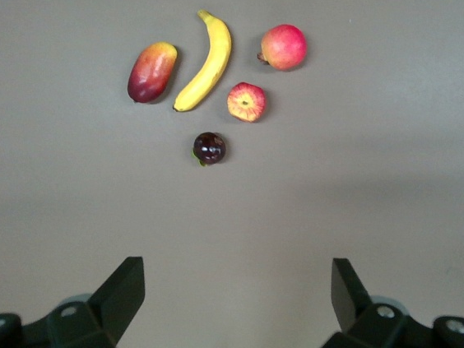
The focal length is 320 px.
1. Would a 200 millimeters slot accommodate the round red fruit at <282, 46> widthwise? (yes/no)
Yes
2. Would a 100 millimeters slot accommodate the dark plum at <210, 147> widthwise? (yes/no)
Yes
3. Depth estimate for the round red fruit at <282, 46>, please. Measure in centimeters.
In this image, the depth of the round red fruit at <282, 46> is roughly 52.8 centimeters.
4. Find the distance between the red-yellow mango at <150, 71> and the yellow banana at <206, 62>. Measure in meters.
The segment joining the red-yellow mango at <150, 71> and the yellow banana at <206, 62> has a length of 0.100 meters.
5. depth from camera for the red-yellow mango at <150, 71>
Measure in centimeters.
Seen from the camera, the red-yellow mango at <150, 71> lies at a depth of 56.2 centimeters.
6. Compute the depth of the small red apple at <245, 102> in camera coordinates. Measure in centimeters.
The distance between the lens and the small red apple at <245, 102> is 55.3 centimeters.
